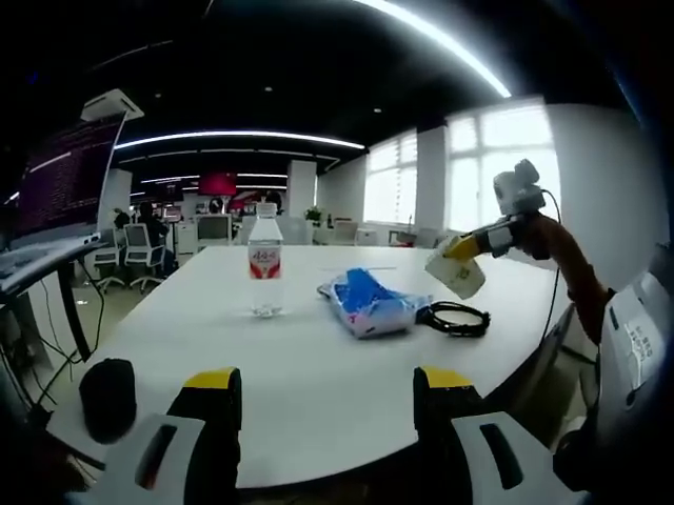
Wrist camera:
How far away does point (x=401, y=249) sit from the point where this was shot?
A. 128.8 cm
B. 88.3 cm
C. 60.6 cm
A. 128.8 cm
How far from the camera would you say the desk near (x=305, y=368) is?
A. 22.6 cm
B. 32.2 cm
A. 22.6 cm
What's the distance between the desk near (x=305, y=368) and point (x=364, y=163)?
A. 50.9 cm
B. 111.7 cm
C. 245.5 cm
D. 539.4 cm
D. 539.4 cm
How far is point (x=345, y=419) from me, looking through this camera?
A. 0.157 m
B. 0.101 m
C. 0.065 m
A. 0.157 m
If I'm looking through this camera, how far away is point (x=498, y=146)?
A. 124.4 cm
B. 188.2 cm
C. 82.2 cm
B. 188.2 cm
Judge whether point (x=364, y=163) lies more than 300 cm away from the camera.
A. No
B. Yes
B. Yes
